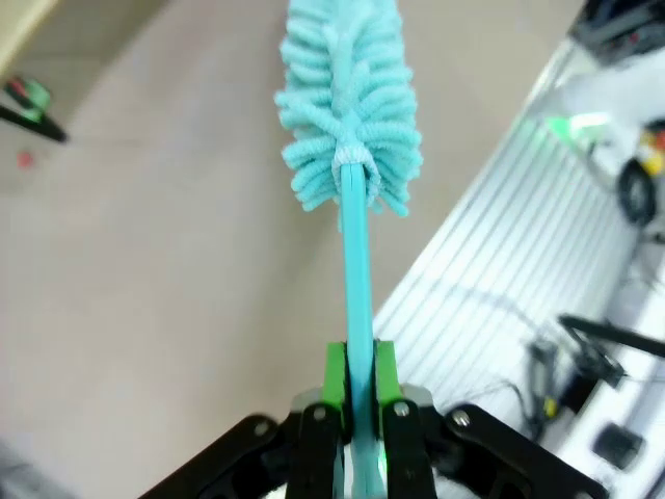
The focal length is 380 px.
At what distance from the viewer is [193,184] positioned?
13.98 inches

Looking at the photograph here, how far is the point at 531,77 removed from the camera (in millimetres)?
429

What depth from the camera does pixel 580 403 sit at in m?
0.603

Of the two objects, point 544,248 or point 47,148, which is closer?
point 47,148

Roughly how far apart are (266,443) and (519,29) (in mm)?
564

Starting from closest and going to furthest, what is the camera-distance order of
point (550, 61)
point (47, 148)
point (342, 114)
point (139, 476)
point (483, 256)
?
1. point (342, 114)
2. point (47, 148)
3. point (139, 476)
4. point (550, 61)
5. point (483, 256)

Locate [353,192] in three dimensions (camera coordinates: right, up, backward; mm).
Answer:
(6, 24, -142)

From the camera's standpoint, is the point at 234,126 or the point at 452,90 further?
the point at 452,90

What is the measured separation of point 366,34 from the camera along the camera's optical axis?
151 millimetres

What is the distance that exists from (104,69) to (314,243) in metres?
0.307

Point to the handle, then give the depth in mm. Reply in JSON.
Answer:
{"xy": [358, 280], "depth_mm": 136}

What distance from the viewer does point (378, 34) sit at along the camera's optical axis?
0.150 metres

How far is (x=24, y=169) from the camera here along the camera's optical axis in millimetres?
309

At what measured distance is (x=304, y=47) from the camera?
0.156 m

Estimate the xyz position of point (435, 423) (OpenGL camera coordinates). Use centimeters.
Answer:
(2.8, -4.8, -10.0)

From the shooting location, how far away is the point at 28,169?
31.1 cm

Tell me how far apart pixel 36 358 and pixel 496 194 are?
2.302ft

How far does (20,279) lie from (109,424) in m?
0.198
